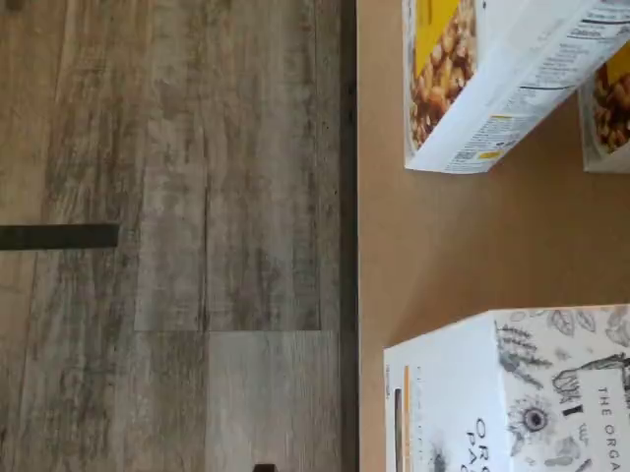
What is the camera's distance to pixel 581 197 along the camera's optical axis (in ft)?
1.356

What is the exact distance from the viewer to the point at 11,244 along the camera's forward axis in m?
0.434

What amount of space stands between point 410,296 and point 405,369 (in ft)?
0.256

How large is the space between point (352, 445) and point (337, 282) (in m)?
0.119

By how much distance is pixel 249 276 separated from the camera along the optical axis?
17.65 inches

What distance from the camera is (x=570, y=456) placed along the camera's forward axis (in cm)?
18.5

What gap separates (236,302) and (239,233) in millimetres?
53

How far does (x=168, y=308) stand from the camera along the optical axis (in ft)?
1.428

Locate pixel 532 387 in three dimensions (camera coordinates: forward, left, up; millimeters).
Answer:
(191, -67, -45)

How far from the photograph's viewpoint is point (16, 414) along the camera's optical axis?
0.406 meters

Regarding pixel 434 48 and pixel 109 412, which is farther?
pixel 109 412

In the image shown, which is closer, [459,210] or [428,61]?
[428,61]

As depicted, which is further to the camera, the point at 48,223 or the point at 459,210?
the point at 48,223

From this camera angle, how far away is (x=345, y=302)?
452 mm

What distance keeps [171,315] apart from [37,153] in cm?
16.1

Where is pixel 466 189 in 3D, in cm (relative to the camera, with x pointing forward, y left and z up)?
(40.5, -9.7, 3.9)

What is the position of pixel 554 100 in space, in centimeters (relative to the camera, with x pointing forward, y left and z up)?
(30.5, -11.8, 7.4)

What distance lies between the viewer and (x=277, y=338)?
17.31 inches

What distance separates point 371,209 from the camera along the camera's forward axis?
396mm

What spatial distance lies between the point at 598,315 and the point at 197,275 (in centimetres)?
30.7

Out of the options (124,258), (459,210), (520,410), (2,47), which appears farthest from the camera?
(2,47)

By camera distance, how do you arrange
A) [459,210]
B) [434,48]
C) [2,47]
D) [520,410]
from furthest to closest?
[2,47] → [459,210] → [434,48] → [520,410]

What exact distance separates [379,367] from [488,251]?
10.7 centimetres
